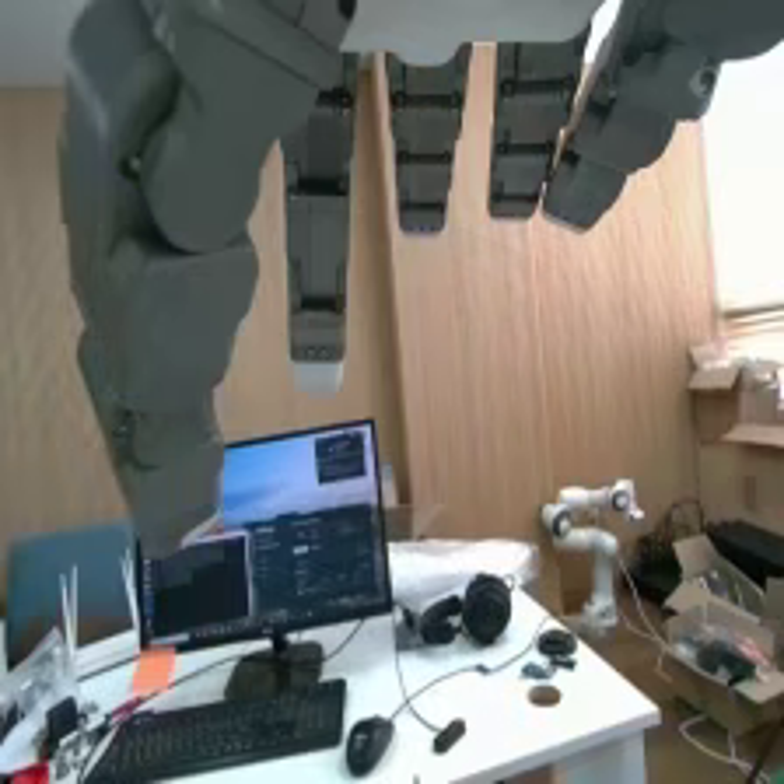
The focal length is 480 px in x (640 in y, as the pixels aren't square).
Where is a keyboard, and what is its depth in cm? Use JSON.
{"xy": [152, 747], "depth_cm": 86.6}
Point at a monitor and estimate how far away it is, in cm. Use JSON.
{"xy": [299, 544], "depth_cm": 105.6}
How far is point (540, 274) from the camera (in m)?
2.88
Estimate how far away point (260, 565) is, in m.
1.05
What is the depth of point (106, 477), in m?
2.59
